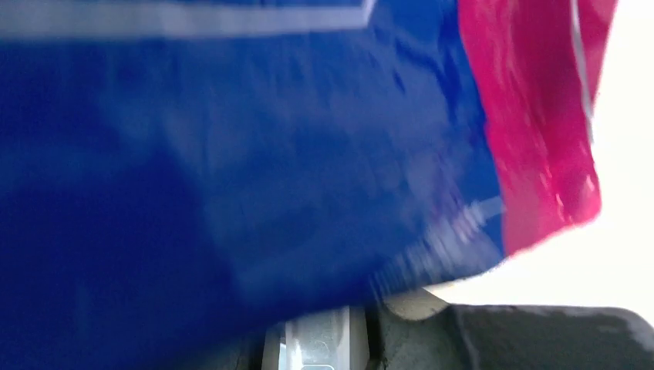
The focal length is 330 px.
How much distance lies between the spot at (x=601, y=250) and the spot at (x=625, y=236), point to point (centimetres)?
About 1.9 cm.
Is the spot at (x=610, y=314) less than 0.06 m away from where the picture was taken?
yes
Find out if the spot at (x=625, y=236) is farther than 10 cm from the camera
yes
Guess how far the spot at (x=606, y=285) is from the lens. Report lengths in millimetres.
250 mm from the camera.
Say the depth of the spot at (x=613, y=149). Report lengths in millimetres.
About 201 mm from the camera.
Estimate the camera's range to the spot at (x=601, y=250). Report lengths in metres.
Looks like 0.237 m.
